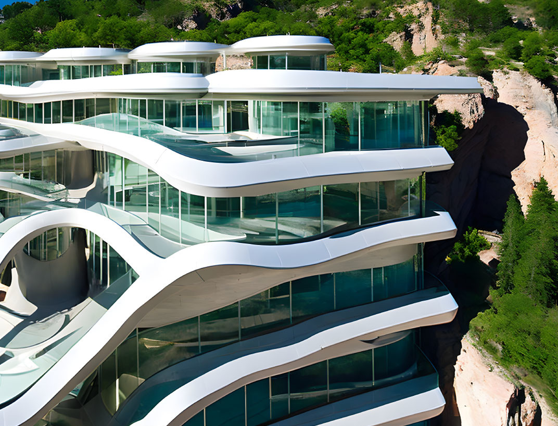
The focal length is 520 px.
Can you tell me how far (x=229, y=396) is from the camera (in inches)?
678

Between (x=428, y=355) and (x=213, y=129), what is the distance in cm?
1588

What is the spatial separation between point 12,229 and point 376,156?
14.2 m

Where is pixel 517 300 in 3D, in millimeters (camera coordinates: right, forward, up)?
(11800, 25428, -4349)

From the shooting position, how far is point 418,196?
2043cm

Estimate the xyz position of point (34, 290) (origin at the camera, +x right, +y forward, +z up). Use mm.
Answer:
(-11111, 23548, -3518)

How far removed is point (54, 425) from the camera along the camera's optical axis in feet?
60.8

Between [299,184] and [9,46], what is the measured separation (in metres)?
53.3

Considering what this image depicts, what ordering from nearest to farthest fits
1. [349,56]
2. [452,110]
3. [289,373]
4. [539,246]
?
[289,373] < [539,246] < [452,110] < [349,56]

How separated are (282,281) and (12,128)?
65.0 feet

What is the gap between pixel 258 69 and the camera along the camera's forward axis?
71.3 feet

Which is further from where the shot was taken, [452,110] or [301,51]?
[452,110]

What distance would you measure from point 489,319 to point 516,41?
2960 cm

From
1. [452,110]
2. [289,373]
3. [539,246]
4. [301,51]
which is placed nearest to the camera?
[289,373]

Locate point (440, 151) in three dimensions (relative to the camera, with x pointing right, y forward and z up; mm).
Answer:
(6361, 20215, 2417)

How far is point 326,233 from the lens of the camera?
58.4ft

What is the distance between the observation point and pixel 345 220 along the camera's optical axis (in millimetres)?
18325

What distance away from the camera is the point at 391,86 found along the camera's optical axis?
1909 cm

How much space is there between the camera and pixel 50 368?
14.8m

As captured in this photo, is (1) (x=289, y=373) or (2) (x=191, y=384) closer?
(2) (x=191, y=384)

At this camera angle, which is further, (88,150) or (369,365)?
(88,150)

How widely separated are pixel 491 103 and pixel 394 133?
2106 centimetres

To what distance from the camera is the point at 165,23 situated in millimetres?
70919
